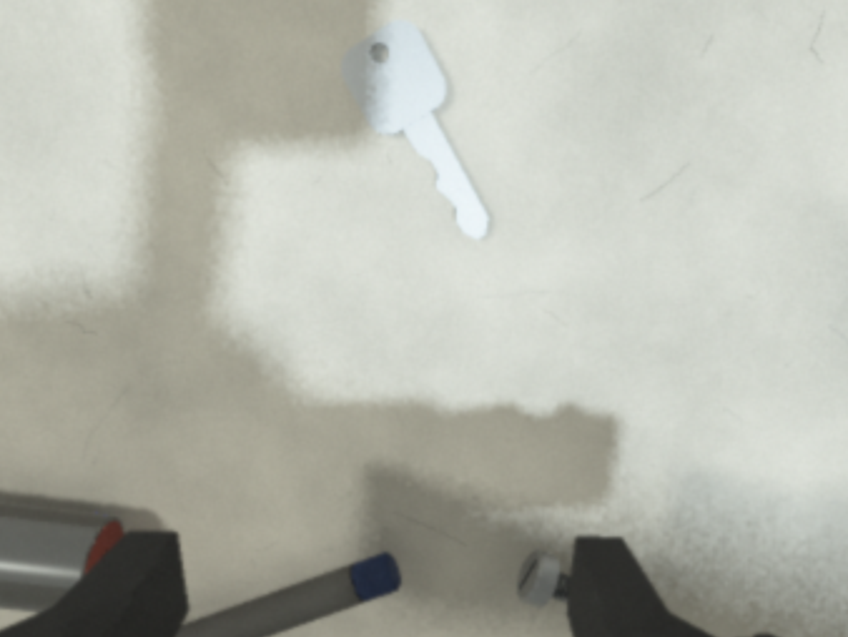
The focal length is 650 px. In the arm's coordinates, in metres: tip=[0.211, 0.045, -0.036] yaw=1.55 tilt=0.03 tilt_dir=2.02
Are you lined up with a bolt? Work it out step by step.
Bolt: pixel (543, 580)
Where the gripper would land: (393, 438)
Gap right in the picture ~ 0.041 m
Gap up in the picture ~ -0.036 m
Picture right, in the arm's axes = (cos(yaw), sin(yaw)) = (cos(1.55), sin(1.55)) = (0.021, 1.000)
Picture up, in the arm's axes = (-sin(yaw), cos(yaw)) = (-1.000, 0.021)
Move = gap right * picture right + gap up * picture up = 0.041 * (0.021, 1.000) + (-0.036) * (-1.000, 0.021) = (0.037, 0.040) m
Goal = tip + move = (0.211, 0.045) + (0.037, 0.040) = (0.248, 0.085) m
Length of the move = sqrt(0.037**2 + 0.040**2) = 0.054 m
Lined up (within 0.02 m)? 0.054 >= 0.02, so no
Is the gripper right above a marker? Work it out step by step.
Marker: pixel (282, 610)
Where the gripper would land: (393, 438)
Gap right in the picture ~ -0.031 m
Gap up in the picture ~ -0.048 m
Picture right, in the arm's axes = (cos(yaw), sin(yaw)) = (cos(1.55), sin(1.55)) = (0.021, 1.000)
Picture up, in the arm's axes = (-sin(yaw), cos(yaw)) = (-1.000, 0.021)
Move = gap right * picture right + gap up * picture up = -0.031 * (0.021, 1.000) + (-0.048) * (-1.000, 0.021) = (0.047, -0.032) m
Goal = tip + move = (0.211, 0.045) + (0.047, -0.032) = (0.258, 0.013) m
Length of the move = sqrt(0.047**2 + (-0.032)**2) = 0.057 m
Lined up (within 0.02 m)? 0.057 >= 0.02, so no
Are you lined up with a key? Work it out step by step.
Key: pixel (410, 109)
Where the gripper would land: (393, 438)
Gap right in the picture ~ 0.003 m
Gap up in the picture ~ 0.081 m
Picture right, in the arm's axes = (cos(yaw), sin(yaw)) = (cos(1.55), sin(1.55)) = (0.021, 1.000)
Picture up, in the arm's axes = (-sin(yaw), cos(yaw)) = (-1.000, 0.021)
Move = gap right * picture right + gap up * picture up = 0.003 * (0.021, 1.000) + 0.081 * (-1.000, 0.021) = (-0.081, 0.005) m
Goal = tip + move = (0.211, 0.045) + (-0.081, 0.005) = (0.130, 0.050) m
Length of the move = sqrt((-0.081)**2 + 0.005**2) = 0.081 m
Lined up (within 0.02 m)? 0.081 >= 0.02, so no
